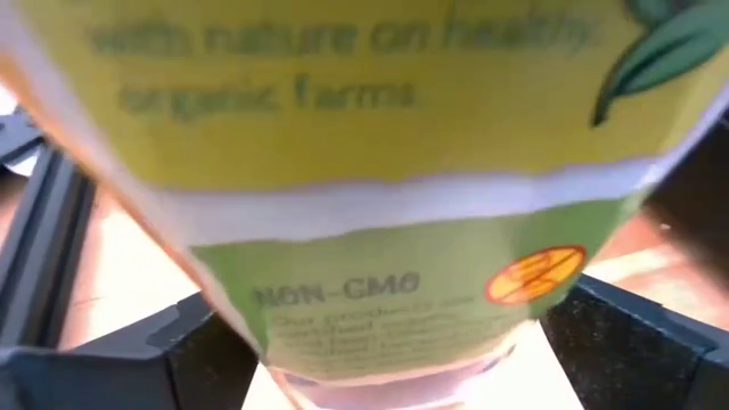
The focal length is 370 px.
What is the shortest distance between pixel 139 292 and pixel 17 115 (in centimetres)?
14.0

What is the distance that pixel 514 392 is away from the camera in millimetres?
146

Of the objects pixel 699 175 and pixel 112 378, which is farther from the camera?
pixel 699 175

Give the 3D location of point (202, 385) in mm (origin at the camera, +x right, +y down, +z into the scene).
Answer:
(-31, 33, 68)

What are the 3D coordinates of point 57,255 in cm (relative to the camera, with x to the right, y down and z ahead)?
(-14.2, 2.2, 16.7)

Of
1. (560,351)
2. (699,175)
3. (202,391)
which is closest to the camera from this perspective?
(202,391)

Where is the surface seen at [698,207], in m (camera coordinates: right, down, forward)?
(0.154, 0.000, 0.170)

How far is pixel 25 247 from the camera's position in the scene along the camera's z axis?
0.165 metres

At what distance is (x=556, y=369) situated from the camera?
152mm

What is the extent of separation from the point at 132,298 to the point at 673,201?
26.2 centimetres

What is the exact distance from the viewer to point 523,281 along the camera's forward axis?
63 mm

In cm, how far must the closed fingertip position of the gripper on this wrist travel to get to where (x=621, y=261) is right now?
14.3

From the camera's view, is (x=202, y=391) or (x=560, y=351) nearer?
(x=202, y=391)

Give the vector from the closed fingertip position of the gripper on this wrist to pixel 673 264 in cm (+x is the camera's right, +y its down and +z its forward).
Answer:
(14.1, 0.9, 7.1)

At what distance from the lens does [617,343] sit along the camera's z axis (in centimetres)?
7.2

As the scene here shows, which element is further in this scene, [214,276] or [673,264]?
[673,264]

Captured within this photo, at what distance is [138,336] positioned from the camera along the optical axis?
61 millimetres

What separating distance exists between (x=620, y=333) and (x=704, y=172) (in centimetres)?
14.0

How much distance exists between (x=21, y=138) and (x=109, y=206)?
0.061 meters

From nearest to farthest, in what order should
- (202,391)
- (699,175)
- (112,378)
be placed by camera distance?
(112,378) < (202,391) < (699,175)

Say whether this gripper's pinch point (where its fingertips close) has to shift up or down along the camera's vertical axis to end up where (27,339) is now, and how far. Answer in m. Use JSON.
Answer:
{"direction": "down", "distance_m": 0.032}

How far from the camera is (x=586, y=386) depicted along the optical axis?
8.2 cm

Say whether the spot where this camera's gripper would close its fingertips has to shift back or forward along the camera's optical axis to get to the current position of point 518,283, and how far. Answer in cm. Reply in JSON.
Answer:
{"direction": "back", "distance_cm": 4.6}

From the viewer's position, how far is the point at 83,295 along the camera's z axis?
0.554 feet

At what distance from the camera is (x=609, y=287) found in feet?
0.273

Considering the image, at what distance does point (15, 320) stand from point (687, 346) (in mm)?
210
